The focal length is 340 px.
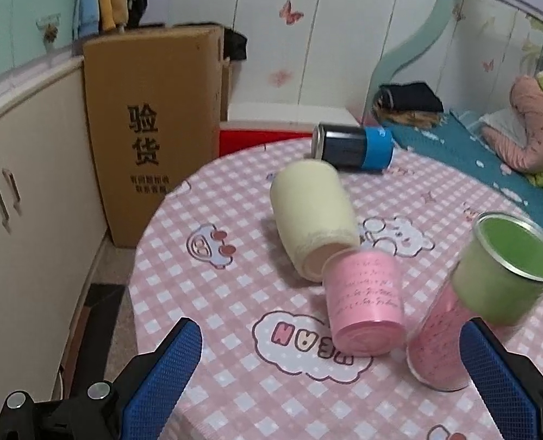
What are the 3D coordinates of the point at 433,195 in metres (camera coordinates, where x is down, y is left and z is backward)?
(-0.038, -0.240, -0.456)

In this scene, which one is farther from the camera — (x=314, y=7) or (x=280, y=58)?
(x=280, y=58)

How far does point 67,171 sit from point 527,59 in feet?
8.208

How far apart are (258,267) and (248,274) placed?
0.045 ft

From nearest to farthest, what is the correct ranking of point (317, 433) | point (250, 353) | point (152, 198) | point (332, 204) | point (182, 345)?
1. point (182, 345)
2. point (317, 433)
3. point (250, 353)
4. point (332, 204)
5. point (152, 198)

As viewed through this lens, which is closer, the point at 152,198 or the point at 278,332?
the point at 278,332

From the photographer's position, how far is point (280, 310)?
28.1 centimetres

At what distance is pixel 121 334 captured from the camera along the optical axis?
3.313 feet

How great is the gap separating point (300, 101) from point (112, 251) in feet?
3.950

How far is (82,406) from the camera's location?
6.4cm

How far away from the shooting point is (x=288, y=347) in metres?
0.250

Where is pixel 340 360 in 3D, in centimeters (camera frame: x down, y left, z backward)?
(11.1, -5.1, -24.1)

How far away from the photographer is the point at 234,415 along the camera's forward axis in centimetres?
20.2

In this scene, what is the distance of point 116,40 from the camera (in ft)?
2.754

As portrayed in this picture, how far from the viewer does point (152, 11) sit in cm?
131.2

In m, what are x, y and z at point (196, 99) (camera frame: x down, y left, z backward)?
(-0.377, 0.247, -0.993)

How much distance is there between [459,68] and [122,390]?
2.105m

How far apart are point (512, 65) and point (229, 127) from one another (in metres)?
1.778

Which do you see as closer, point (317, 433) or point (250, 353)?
point (317, 433)

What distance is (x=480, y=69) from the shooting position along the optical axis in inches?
62.16

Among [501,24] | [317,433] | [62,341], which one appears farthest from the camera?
[501,24]

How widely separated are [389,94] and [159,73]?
42.88 inches

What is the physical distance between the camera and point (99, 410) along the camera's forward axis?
0.064 meters
